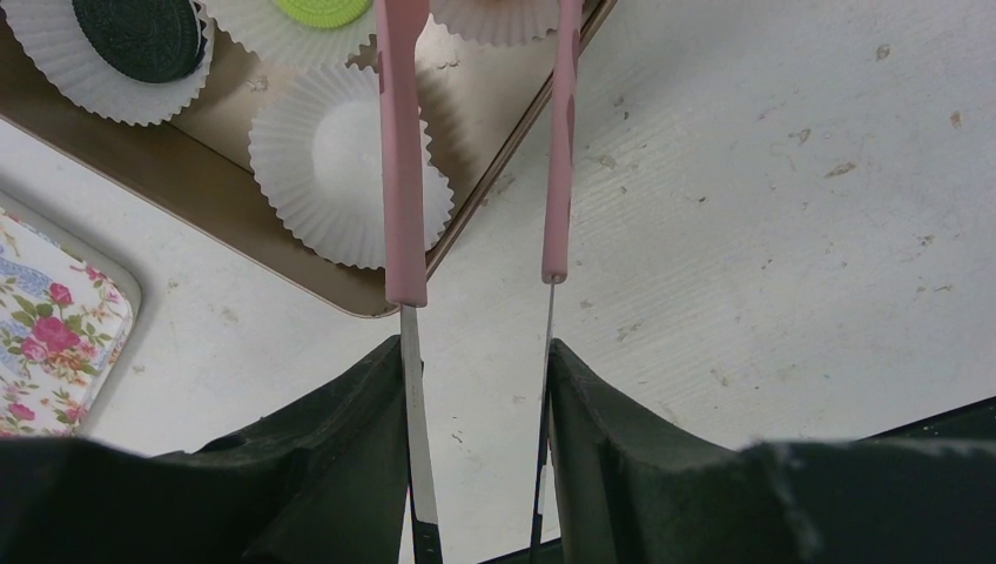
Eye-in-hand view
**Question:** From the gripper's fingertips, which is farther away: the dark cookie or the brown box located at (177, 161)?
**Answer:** the dark cookie

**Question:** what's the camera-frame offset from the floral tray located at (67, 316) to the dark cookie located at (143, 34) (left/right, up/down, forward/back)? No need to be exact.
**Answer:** right by 10 cm, up by 11 cm, back by 8 cm

